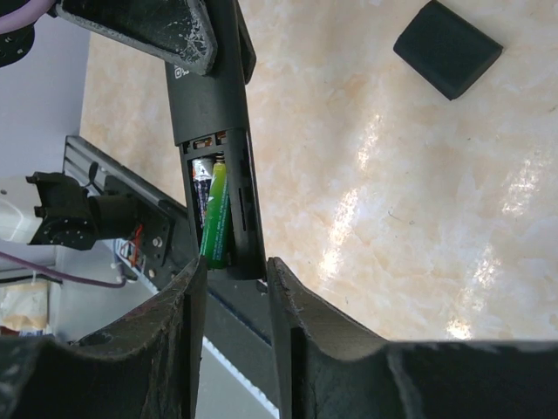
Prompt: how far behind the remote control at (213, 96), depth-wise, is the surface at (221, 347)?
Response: 27.0 cm

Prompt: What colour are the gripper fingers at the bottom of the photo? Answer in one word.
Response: Black

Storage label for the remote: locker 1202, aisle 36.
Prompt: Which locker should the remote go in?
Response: The remote should go in locker 1202.

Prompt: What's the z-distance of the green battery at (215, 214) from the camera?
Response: 14.9 cm

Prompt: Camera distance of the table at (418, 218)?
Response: 28.0 cm

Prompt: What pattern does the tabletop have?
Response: The tabletop has a mottled, marble-like pattern.

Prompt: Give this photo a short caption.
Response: Robot grippers handling a remote's batteries

